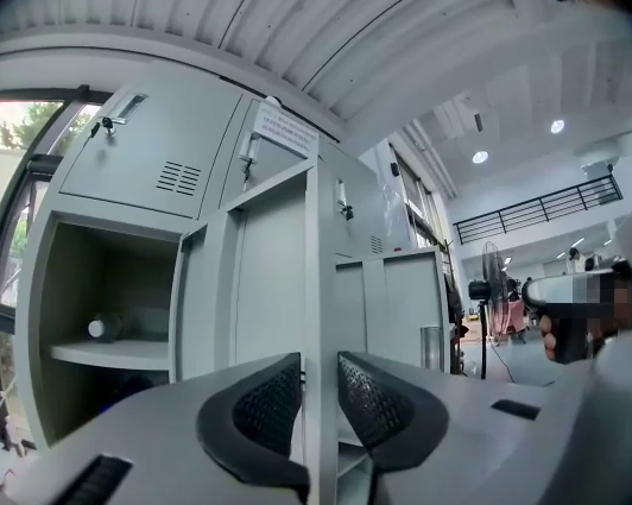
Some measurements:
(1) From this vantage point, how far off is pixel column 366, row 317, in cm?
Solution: 34.5
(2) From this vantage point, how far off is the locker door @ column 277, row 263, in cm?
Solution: 14.3
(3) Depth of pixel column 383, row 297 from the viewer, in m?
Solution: 0.341
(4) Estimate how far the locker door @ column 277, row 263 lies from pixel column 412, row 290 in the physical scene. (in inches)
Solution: 11.7
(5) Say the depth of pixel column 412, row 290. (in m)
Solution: 0.327
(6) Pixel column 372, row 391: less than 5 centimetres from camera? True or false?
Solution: False.
